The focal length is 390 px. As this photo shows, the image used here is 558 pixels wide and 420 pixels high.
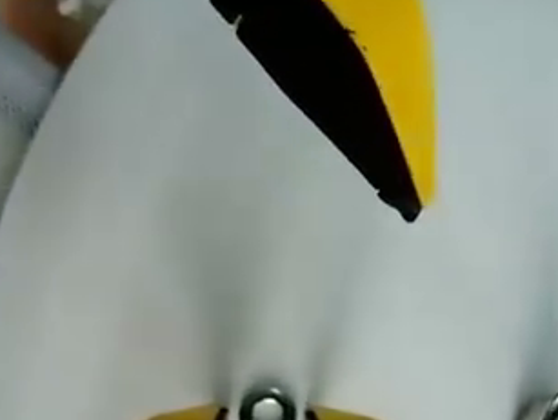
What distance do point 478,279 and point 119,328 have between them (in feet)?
0.46

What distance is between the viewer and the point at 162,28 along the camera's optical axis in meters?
0.18

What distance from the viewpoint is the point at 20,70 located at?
14.8 cm

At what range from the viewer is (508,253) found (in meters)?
0.15

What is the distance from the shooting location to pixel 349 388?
4.86 inches

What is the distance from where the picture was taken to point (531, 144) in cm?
16.8

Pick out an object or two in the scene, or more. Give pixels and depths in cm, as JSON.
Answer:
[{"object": "washer", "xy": [269, 415], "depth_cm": 11.8}, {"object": "table", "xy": [200, 255], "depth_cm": 13.8}]

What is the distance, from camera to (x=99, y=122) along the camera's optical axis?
15.8cm

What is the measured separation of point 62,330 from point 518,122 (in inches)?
9.19

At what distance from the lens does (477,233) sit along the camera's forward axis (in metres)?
0.15

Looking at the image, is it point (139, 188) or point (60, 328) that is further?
point (139, 188)

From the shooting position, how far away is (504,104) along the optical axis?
17.6 centimetres

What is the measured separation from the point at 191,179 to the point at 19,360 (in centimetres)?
10.3

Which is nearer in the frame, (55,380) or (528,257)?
(55,380)

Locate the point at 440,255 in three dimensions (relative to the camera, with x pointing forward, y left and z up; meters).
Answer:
(0.143, -0.064, -0.017)

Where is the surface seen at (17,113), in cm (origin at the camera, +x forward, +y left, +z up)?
(15.2, 12.5, 5.0)

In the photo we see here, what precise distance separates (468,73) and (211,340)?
0.18 metres

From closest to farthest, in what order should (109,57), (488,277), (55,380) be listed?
(55,380) < (488,277) < (109,57)
